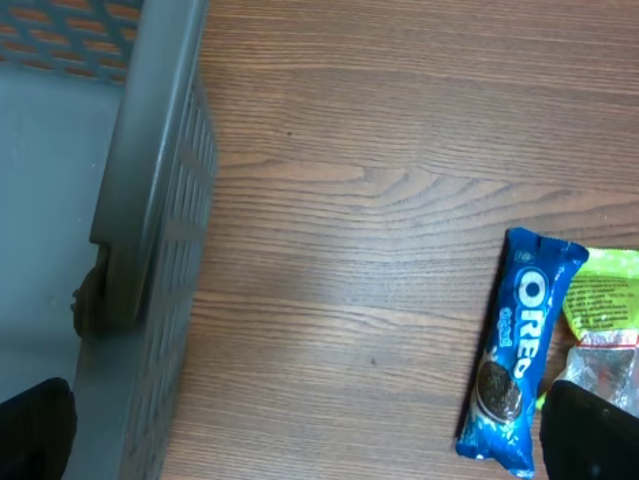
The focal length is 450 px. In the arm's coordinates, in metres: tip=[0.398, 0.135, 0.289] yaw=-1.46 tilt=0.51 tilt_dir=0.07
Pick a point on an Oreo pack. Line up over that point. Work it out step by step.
Oreo pack: pixel (544, 260)
Spot straight below the gripper: (294, 303)
Offset right in the image ≈ 0.207 m
Offset up in the image ≈ 0.038 m
Image right, in the arm's axes = (cos(yaw), sin(yaw)) = (cos(-1.46), sin(-1.46)) = (0.111, -0.994)
Image up, in the arm's axes = (-sin(yaw), cos(yaw)) = (0.994, 0.111)
Move = offset right × image right + offset up × image up = 0.207 × (0.111, -0.994) + 0.038 × (0.994, 0.111) = (0.061, -0.202) m
Target = tip + move = (0.398, 0.135) + (0.061, -0.202) = (0.459, -0.067) m
Length of the move = √(0.061² + (-0.202)²) = 0.211 m
Lined up to begin with (within 0.02 m)? 0.211 ≥ 0.02, so no
